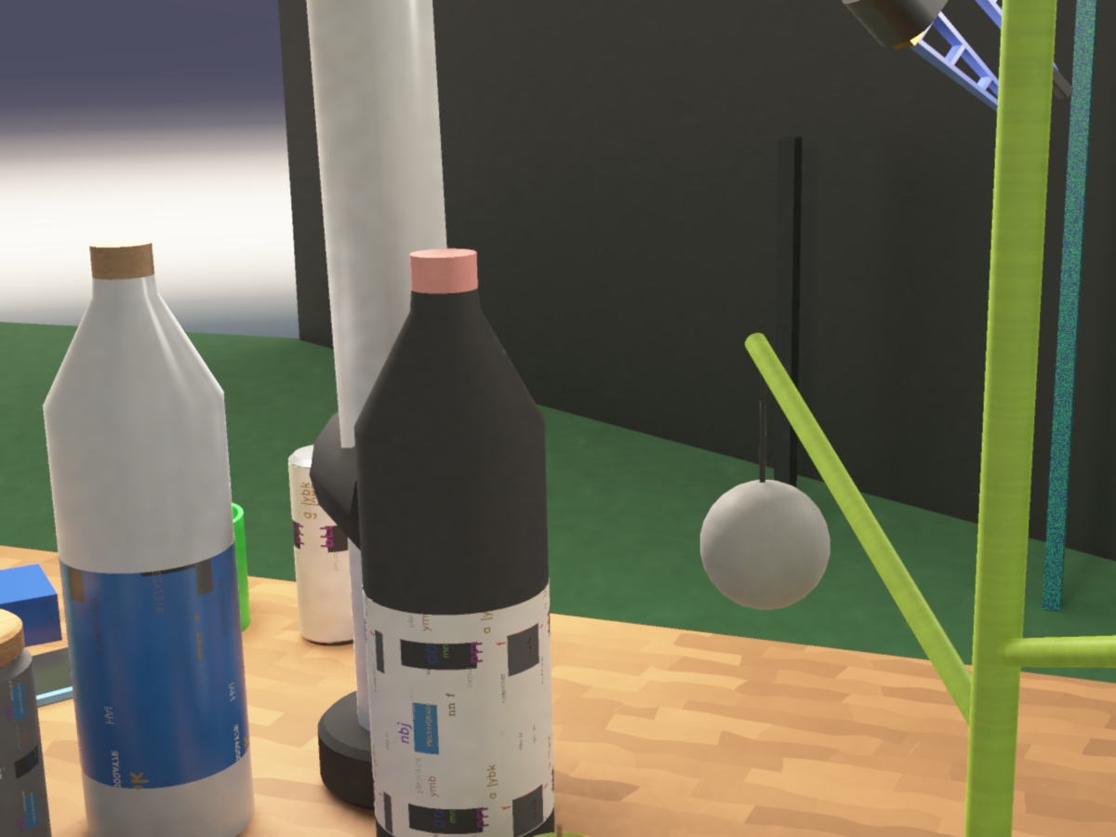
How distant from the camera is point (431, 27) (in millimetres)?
761

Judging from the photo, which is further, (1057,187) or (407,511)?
(1057,187)

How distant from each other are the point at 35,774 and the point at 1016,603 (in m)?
0.528

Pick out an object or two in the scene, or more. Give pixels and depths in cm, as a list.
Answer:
- ball (764, 544): 54.0 cm

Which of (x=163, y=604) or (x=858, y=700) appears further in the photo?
(x=858, y=700)

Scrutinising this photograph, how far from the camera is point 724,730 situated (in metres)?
0.907

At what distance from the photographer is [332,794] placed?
0.839 m

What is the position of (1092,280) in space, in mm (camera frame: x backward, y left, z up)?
(-3158, -1117, 289)

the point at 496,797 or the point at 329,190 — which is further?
the point at 329,190

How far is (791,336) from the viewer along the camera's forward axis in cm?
350.5

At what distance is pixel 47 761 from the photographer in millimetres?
887

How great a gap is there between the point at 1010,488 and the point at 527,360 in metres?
4.401

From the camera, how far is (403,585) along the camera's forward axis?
675 mm

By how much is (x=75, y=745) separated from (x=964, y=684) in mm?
639

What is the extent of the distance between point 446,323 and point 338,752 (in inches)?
10.97

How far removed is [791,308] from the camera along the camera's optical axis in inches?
137.29

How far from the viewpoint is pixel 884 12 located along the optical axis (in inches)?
33.94

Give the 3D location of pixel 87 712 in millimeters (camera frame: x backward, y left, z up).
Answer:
(-766, 238, -149)
